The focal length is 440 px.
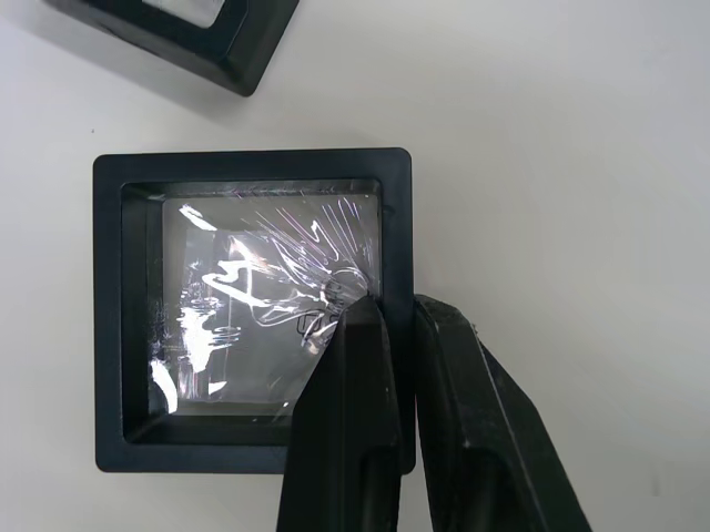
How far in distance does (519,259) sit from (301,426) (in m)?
0.07

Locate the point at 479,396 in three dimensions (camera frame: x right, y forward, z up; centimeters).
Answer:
(1.8, 6.3, -1.9)

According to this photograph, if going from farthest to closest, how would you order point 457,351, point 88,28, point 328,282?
point 88,28
point 328,282
point 457,351

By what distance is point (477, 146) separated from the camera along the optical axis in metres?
0.11

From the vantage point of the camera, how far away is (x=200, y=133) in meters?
0.12

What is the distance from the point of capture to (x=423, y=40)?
0.12 metres

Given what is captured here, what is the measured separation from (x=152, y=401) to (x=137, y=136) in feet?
0.23

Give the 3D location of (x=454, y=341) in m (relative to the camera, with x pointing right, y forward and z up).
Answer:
(0.016, 0.072, -0.013)

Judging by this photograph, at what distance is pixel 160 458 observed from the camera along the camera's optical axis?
8.7 centimetres

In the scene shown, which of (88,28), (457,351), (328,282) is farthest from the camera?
(88,28)

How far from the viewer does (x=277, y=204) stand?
99mm

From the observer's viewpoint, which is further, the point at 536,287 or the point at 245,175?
the point at 536,287

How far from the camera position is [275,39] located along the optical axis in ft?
0.38

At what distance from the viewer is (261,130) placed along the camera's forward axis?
0.12 m

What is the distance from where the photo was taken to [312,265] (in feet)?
0.32

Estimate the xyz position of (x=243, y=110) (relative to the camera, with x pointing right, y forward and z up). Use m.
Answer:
(-0.031, 0.119, 0.042)

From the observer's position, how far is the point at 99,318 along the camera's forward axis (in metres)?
0.09

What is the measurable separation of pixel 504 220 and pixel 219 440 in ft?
0.27

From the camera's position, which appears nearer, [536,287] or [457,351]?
[457,351]

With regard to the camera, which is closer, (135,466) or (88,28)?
(135,466)

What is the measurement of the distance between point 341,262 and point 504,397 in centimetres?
4.5

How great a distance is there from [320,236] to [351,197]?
0.01 m
